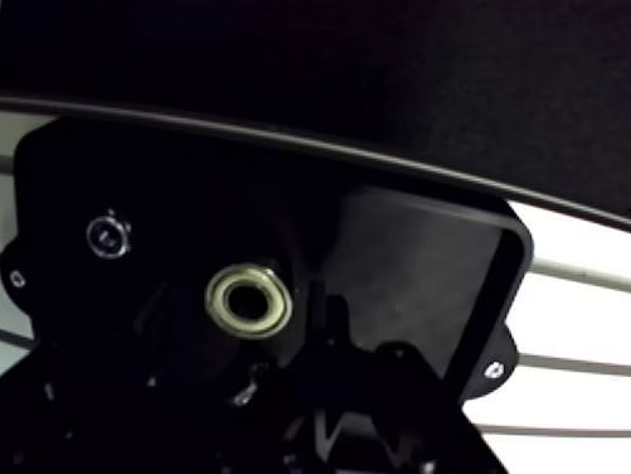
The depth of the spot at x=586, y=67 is 101.0 cm.
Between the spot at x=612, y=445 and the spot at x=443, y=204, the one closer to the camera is the spot at x=443, y=204.
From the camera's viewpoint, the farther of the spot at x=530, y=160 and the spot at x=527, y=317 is the spot at x=530, y=160.
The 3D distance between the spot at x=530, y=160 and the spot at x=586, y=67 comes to 28.8 cm.
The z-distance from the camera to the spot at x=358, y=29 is 102.5 cm.
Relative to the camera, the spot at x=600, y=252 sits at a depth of 18.4 cm.
